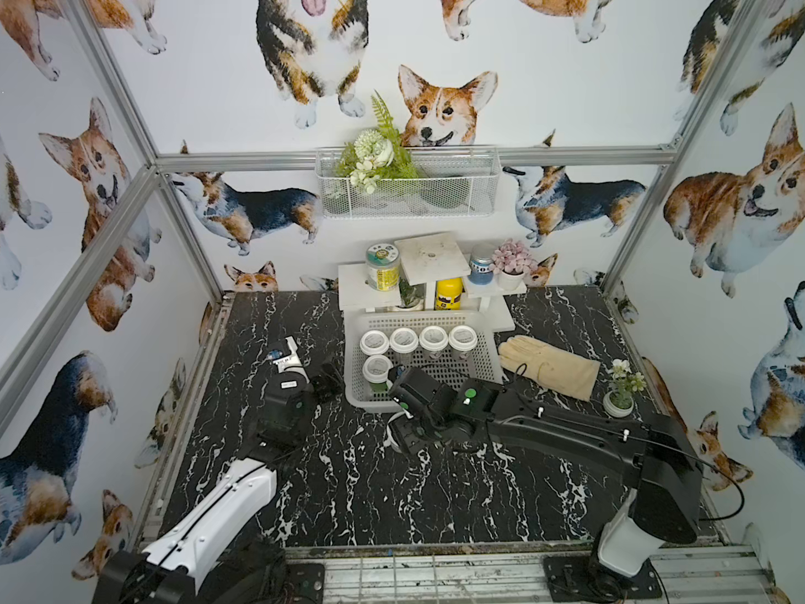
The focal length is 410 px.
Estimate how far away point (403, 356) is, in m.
1.032
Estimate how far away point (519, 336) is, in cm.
112.2
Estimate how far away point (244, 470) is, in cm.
56.6
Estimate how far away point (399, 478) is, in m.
0.883
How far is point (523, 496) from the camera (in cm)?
85.8
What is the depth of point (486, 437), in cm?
56.0
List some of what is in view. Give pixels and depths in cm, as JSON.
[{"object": "beige work glove", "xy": [538, 358], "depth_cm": 107.7}, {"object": "yellow jar on shelf", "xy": [449, 293], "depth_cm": 109.9}, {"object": "white plastic perforated basket", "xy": [484, 365], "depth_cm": 98.7}, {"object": "small green plant under shelf", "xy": [410, 294], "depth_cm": 112.4}]
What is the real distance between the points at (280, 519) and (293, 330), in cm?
50.1
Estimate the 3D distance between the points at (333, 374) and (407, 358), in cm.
32.1
